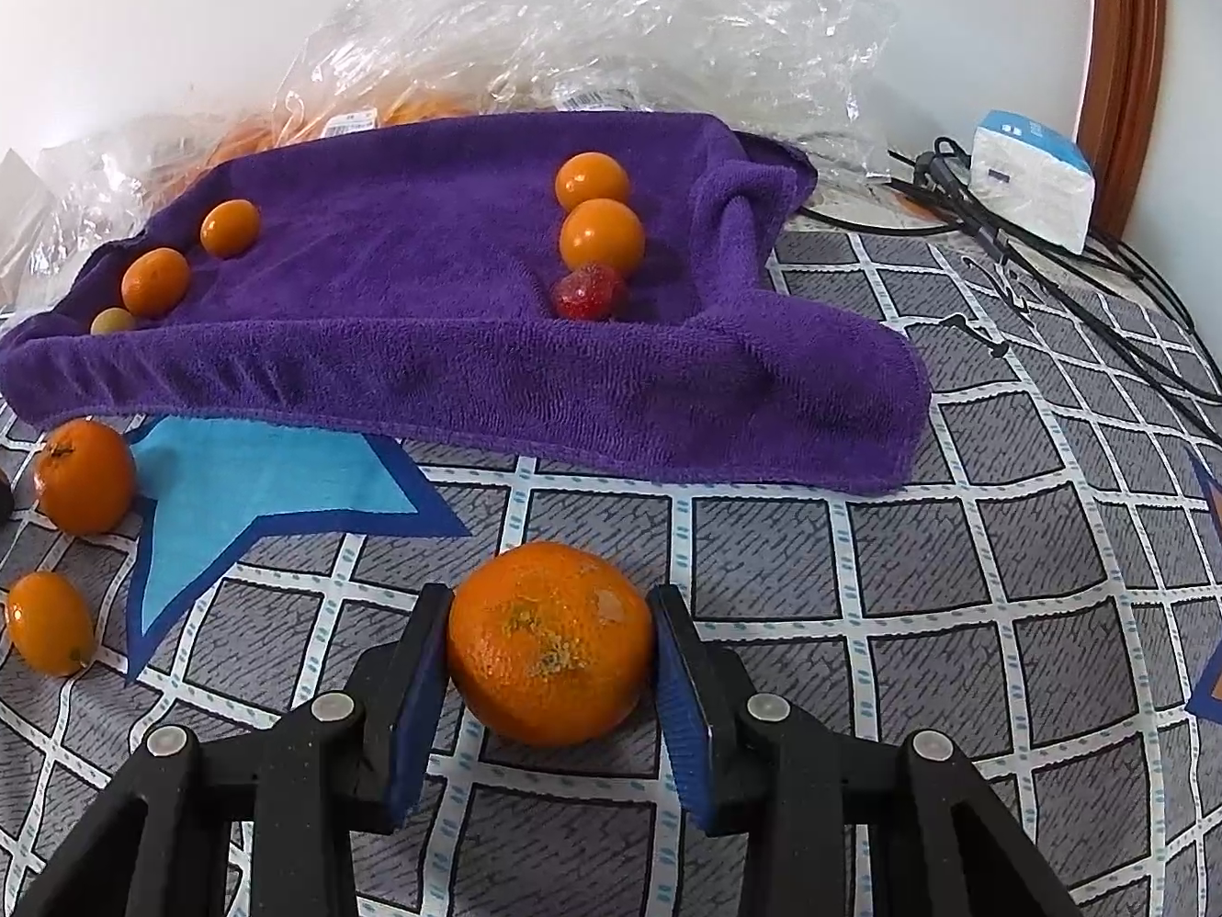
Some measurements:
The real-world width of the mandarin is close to 0.04 m.
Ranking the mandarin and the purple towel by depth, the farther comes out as the purple towel.
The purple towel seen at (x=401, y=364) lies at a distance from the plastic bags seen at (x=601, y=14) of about 0.32 m.
